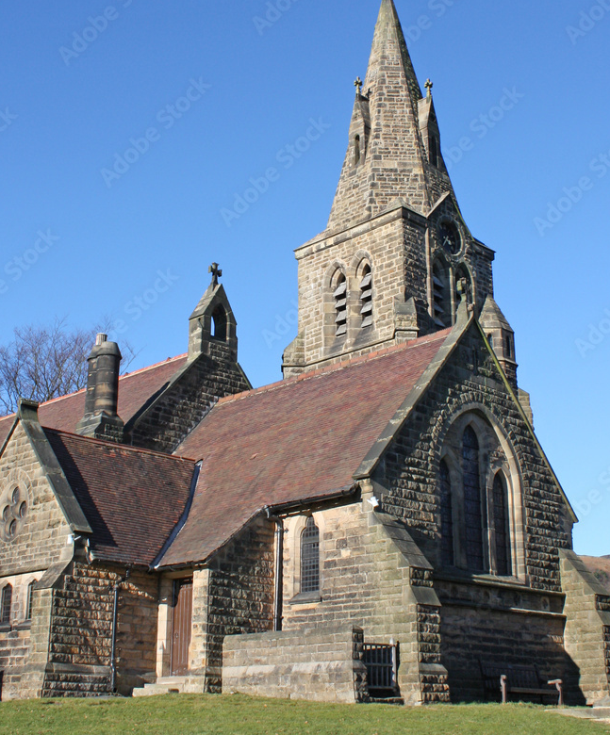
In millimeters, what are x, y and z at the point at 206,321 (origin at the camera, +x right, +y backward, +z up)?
(-3123, -32311, 1457)

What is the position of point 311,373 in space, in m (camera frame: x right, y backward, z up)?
(0.19, -28.89, -0.17)

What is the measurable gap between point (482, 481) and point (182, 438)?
32.8 ft

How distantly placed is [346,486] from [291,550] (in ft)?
7.75

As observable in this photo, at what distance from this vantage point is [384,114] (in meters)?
40.1

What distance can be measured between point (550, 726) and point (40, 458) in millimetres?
12473

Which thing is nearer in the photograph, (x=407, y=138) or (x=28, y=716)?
(x=28, y=716)

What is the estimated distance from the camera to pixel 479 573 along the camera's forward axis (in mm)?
22656

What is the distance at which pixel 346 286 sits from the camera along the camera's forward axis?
37860 millimetres

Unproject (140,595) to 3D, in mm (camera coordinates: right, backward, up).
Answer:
(-3660, -22694, -5043)

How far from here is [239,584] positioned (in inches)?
856

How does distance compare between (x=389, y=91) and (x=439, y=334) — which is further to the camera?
(x=389, y=91)

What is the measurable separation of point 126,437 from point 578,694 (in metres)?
13.4

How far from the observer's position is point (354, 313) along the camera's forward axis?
37.3 metres

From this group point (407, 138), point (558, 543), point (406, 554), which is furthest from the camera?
point (407, 138)

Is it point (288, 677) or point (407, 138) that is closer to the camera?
point (288, 677)

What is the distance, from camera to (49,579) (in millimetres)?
21254

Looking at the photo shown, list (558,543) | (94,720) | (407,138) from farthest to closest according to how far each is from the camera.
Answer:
(407,138), (558,543), (94,720)

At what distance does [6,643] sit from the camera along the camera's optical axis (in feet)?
73.8

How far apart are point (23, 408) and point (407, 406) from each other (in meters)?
9.18

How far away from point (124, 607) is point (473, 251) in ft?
73.0

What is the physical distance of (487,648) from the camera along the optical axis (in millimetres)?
21775

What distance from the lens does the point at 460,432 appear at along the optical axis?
76.9ft
